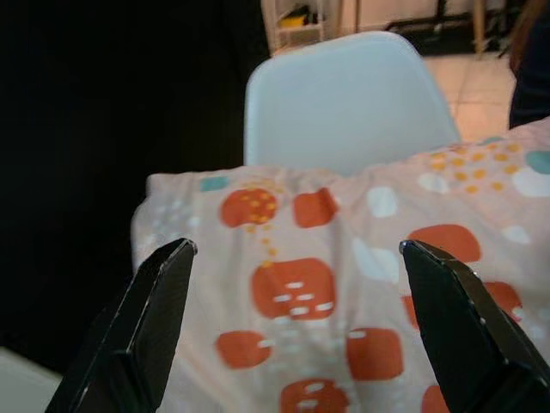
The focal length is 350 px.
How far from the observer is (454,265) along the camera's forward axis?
0.088 meters

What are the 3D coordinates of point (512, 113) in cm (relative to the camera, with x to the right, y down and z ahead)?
(44.1, -17.3, 65.5)

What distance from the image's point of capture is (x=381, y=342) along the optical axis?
0.339 metres

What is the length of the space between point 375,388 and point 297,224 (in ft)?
0.602

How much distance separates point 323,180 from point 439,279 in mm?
362

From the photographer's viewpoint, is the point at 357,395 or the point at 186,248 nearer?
the point at 186,248

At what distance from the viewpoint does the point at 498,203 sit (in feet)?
1.289

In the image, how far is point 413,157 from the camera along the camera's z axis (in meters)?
0.460

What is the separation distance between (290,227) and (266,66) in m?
0.274

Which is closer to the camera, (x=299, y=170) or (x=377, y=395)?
(x=377, y=395)

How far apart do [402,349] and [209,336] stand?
195 millimetres

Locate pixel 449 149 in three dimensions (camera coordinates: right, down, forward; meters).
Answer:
(0.226, -0.074, 0.461)

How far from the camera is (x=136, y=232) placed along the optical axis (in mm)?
469

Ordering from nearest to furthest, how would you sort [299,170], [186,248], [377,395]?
[186,248]
[377,395]
[299,170]

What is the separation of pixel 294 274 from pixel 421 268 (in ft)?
0.911

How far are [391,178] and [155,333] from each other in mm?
398

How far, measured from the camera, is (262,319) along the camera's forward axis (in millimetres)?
361

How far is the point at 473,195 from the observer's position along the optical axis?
404 mm

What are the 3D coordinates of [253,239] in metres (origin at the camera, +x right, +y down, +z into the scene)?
(-0.028, 0.039, 0.399)

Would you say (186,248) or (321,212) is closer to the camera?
(186,248)

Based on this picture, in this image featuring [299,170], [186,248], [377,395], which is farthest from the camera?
[299,170]

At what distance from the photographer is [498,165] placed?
1.388 ft

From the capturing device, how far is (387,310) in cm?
34.5
